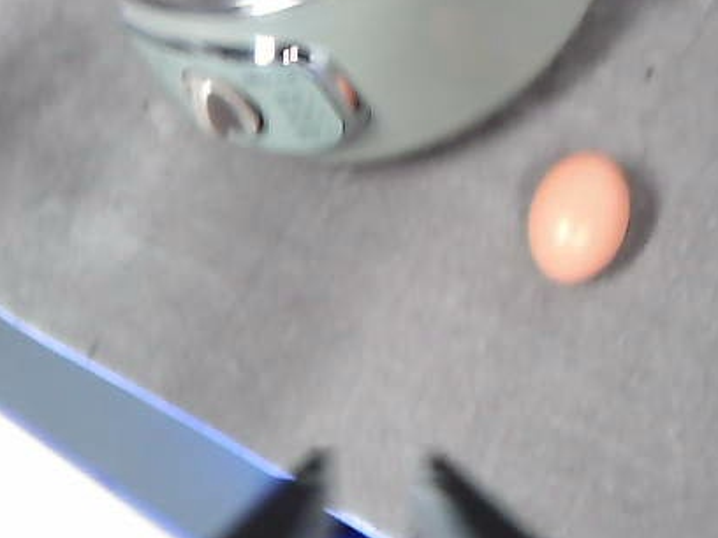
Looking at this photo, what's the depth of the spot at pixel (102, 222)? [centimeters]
48.8 cm
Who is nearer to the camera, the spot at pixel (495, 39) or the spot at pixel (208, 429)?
the spot at pixel (495, 39)
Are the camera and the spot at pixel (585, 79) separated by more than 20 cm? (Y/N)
Y
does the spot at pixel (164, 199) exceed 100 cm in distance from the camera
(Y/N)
N
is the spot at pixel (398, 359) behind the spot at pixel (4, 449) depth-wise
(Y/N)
N
